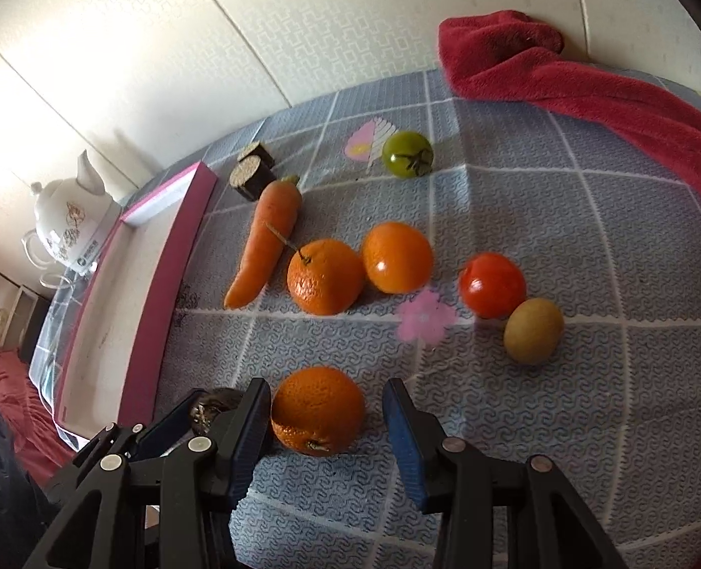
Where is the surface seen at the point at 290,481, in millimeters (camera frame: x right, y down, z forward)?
(-28, 96, 126)

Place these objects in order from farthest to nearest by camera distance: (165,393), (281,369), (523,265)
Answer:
(165,393) > (281,369) > (523,265)

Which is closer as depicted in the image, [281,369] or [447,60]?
[281,369]

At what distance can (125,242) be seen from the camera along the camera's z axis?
1.159ft

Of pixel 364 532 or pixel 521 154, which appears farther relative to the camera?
pixel 521 154

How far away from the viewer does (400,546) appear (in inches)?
3.69

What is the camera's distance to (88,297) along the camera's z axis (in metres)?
0.285

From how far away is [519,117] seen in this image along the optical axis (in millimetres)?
191

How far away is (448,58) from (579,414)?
10.31 inches

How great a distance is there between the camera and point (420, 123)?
8.91 inches

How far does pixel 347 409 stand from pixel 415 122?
0.741ft

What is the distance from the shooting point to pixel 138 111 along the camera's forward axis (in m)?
0.345

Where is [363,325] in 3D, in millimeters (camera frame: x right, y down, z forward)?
(6, 21, 156)

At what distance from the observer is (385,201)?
0.635ft

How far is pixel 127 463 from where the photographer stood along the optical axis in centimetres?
5.9

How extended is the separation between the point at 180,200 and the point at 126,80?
239 millimetres

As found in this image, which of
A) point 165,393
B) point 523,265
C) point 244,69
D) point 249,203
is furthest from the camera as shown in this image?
point 244,69

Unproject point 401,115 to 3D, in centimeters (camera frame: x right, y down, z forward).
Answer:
(4.8, -15.1, 24.3)

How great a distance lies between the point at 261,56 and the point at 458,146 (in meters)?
0.270

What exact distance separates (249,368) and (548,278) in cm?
17.0

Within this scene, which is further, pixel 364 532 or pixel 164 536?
pixel 364 532

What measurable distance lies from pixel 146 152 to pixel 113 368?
0.398 m

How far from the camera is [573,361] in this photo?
0.106 metres
